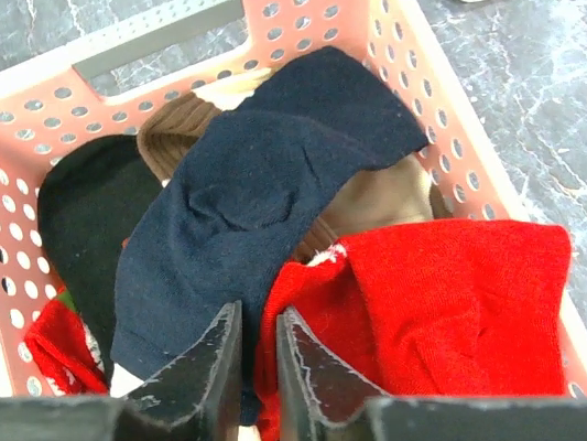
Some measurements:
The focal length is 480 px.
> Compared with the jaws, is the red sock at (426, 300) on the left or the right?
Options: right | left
right
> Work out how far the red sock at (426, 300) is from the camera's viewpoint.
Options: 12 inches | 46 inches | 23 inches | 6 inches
6 inches
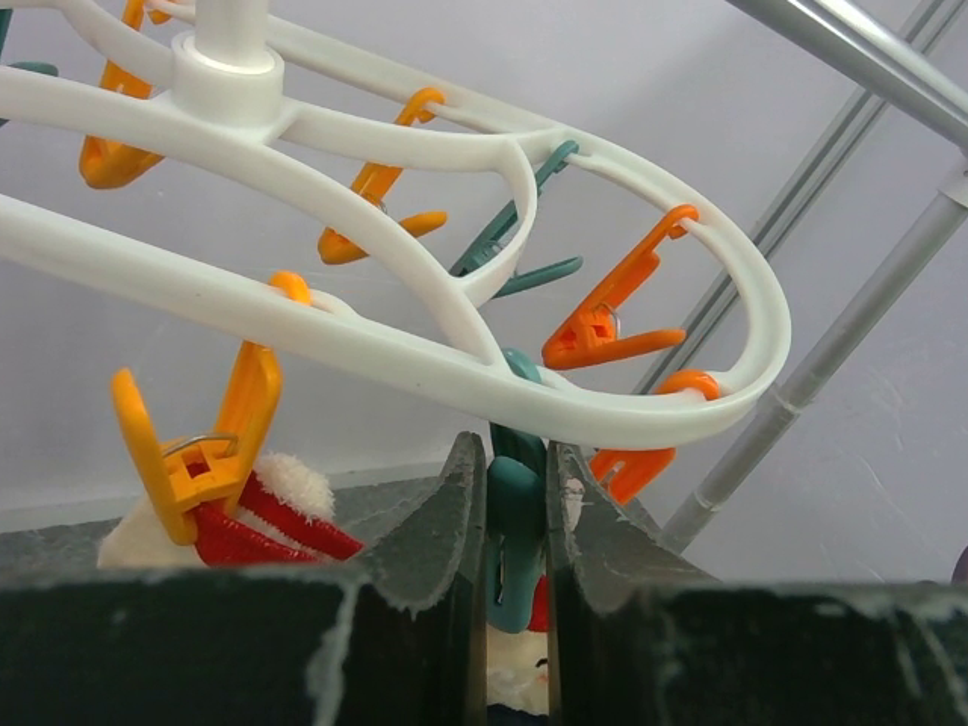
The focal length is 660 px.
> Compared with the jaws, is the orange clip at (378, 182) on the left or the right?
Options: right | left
left
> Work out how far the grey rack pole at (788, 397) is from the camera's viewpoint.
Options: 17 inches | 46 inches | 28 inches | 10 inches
17 inches
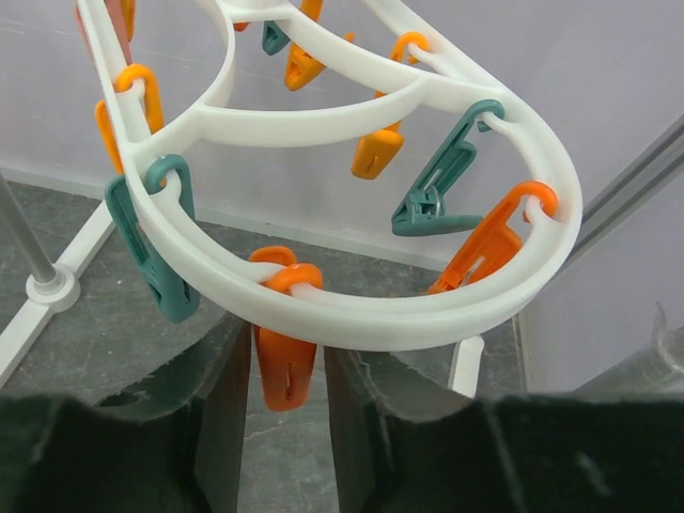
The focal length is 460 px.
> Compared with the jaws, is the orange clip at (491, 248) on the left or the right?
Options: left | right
right
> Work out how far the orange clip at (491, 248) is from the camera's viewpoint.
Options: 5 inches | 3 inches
5 inches
